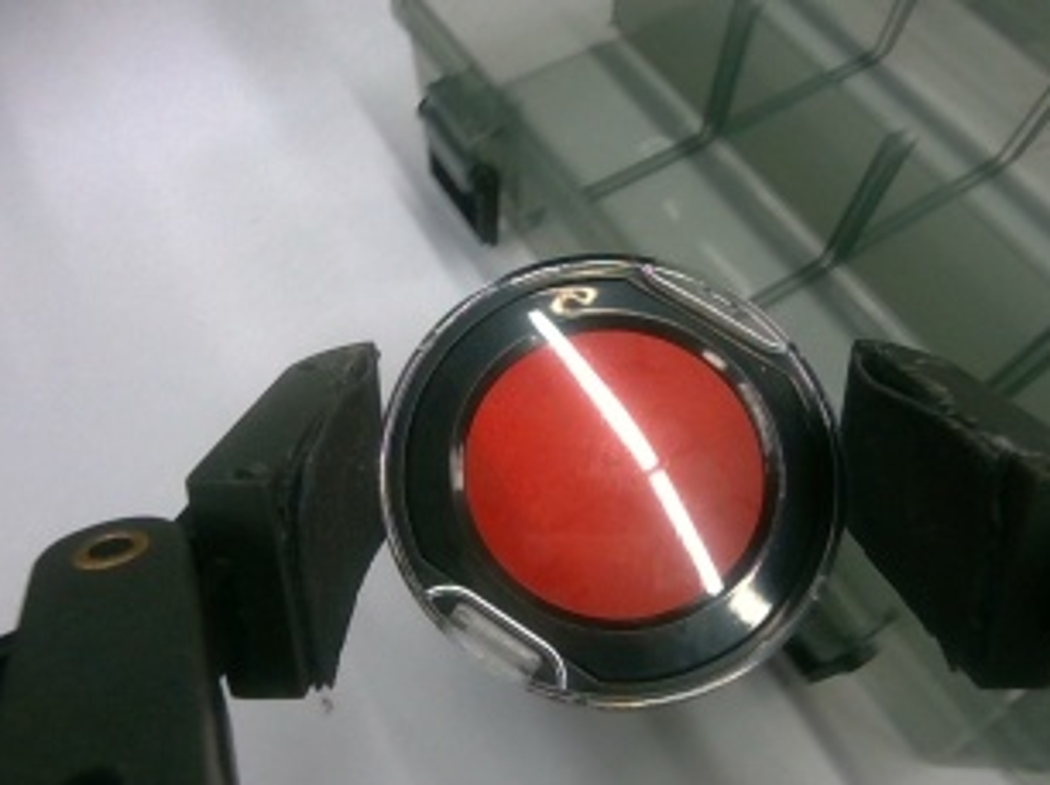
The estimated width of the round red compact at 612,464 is 6 centimetres.
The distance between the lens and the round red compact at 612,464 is 9 centimetres.
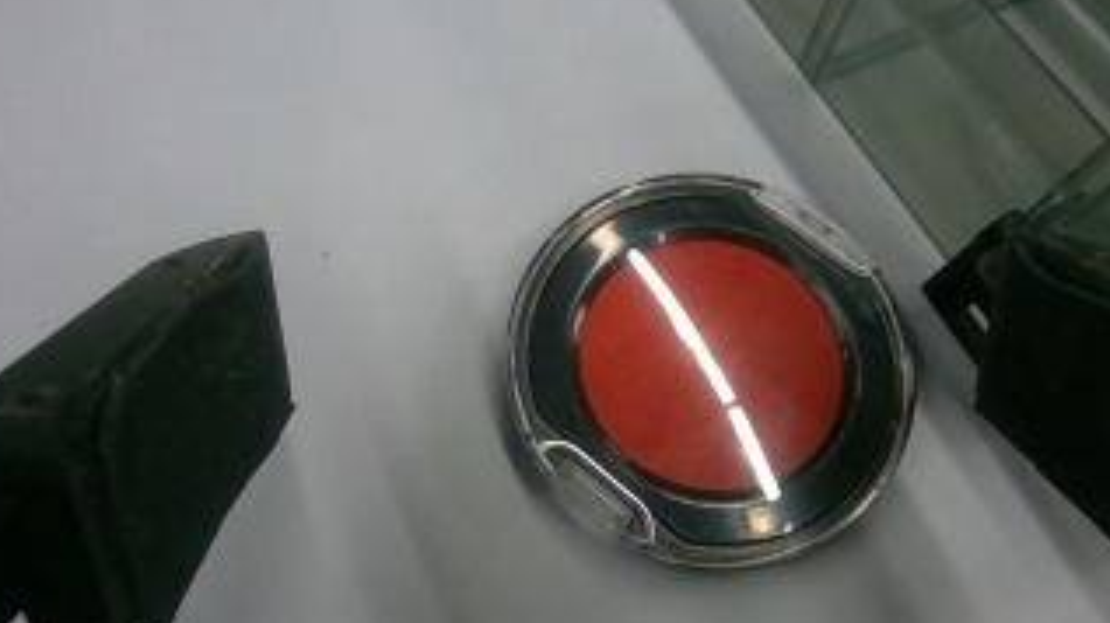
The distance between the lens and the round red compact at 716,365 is 12 centimetres.
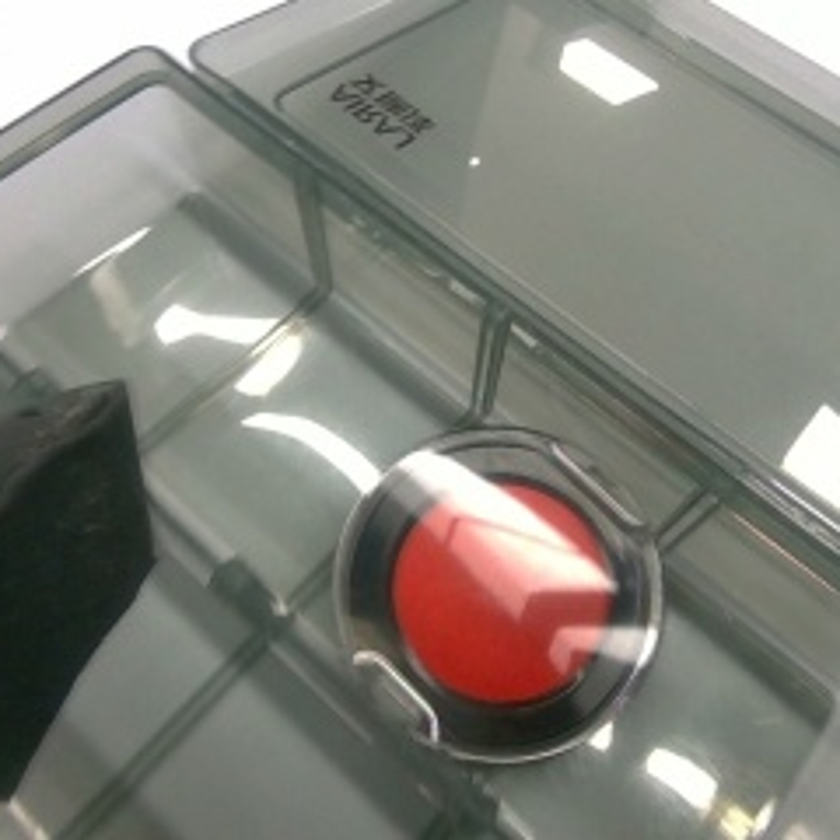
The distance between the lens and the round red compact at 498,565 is 15 centimetres.
